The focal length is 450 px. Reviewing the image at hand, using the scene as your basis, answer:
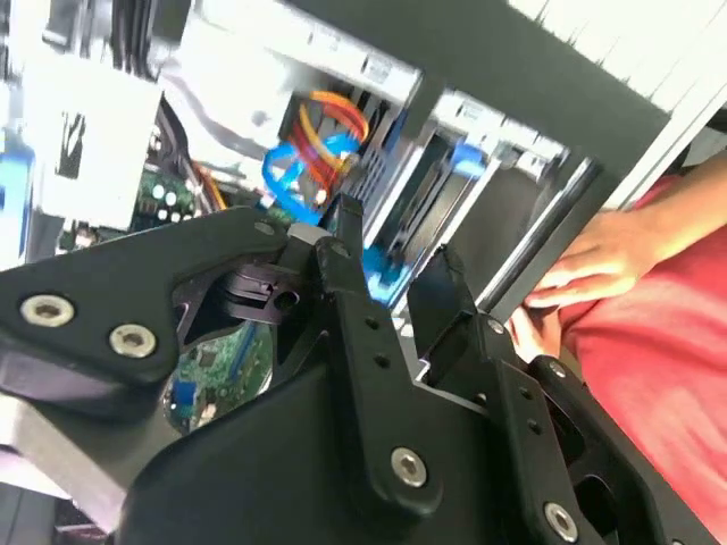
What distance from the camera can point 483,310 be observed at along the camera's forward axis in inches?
10.92

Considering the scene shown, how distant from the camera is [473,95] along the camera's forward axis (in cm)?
18.3

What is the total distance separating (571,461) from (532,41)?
0.154 metres

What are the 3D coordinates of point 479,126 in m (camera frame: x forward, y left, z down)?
(0.197, -0.052, -0.063)

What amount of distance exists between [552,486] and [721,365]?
0.664 m

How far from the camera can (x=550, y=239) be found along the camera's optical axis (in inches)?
9.78

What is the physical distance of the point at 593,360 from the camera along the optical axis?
0.723 m

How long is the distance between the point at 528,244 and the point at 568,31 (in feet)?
0.744

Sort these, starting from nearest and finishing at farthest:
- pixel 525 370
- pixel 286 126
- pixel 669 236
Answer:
pixel 525 370, pixel 286 126, pixel 669 236

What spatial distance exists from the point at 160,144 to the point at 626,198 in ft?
1.619

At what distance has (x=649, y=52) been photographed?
0.398 metres

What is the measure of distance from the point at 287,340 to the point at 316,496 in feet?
0.185

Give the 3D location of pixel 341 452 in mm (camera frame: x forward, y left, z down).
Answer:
(67, 3, 27)

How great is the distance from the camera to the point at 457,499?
6.8cm

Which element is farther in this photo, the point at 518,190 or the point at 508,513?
the point at 518,190

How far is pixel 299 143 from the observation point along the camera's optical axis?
20.2 cm

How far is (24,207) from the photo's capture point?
6.39 inches

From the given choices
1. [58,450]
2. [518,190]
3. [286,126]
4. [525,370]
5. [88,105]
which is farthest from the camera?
[518,190]

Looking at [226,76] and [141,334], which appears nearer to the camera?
[141,334]

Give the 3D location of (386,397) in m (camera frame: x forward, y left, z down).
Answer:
(0.073, -0.004, 0.021)

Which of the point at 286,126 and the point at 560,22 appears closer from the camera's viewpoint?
the point at 286,126

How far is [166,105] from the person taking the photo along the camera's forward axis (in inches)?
7.72

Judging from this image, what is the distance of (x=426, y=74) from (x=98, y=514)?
0.168 meters
